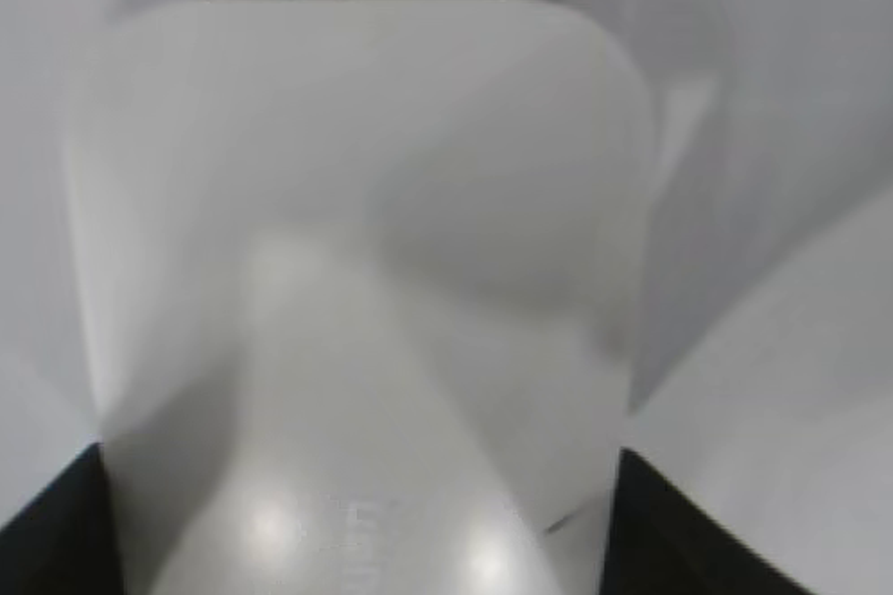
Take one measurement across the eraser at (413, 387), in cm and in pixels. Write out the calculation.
Real size ≈ 6.3 cm
Edges: (95, 387), (626, 387)
Apparent size = 626 - 95 = 531 px
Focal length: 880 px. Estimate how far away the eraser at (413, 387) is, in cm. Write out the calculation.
Depth = focal length · real size / apparent size = 880 · 6.3 / 531 = 10.4 cm
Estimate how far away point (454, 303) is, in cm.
9.6
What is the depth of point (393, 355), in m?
0.098
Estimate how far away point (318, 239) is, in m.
0.094
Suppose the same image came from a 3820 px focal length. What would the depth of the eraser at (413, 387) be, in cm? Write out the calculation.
Depth = focal length · real size / apparent size = 3820 · 6.3 / 531 = 45.3 cm
